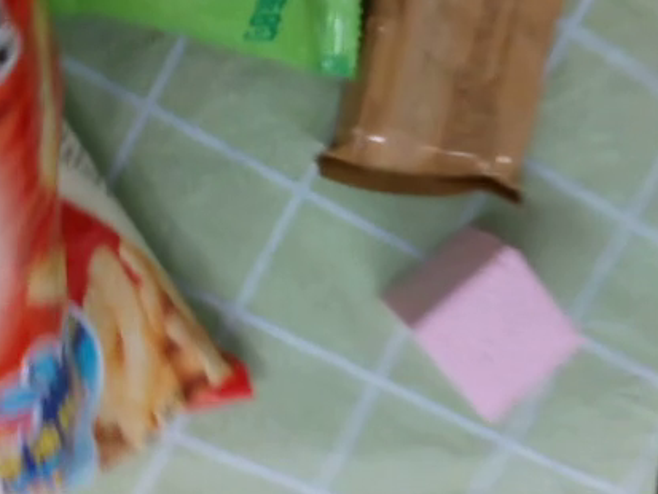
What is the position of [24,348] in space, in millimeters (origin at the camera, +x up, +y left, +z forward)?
(-21, 64, 205)

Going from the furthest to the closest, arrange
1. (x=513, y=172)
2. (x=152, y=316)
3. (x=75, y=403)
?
(x=513, y=172) → (x=152, y=316) → (x=75, y=403)

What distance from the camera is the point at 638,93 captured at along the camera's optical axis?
303mm

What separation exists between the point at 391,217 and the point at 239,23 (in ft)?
0.255

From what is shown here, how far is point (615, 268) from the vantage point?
31.1 cm

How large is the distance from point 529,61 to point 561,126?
31mm

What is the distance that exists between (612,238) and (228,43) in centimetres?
13.9

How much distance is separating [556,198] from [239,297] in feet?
0.341

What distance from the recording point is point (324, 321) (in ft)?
0.962

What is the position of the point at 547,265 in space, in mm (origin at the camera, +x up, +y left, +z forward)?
(-6, -69, 306)

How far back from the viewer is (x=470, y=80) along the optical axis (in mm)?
274

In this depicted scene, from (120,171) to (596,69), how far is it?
148 millimetres

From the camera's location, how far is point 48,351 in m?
0.210

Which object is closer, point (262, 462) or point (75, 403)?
point (75, 403)

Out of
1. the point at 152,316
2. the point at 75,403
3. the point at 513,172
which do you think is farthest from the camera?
the point at 513,172

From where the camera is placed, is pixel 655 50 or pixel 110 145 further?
pixel 655 50

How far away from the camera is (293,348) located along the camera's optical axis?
0.960 feet

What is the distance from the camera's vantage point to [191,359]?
266 millimetres

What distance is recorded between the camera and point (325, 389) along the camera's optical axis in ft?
0.974

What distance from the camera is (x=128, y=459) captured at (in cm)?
28.7

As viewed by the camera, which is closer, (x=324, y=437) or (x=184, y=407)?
(x=184, y=407)

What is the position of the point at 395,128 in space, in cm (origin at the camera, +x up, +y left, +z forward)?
(3.4, -1.9, 27.2)

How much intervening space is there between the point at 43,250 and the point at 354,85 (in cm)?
11.1
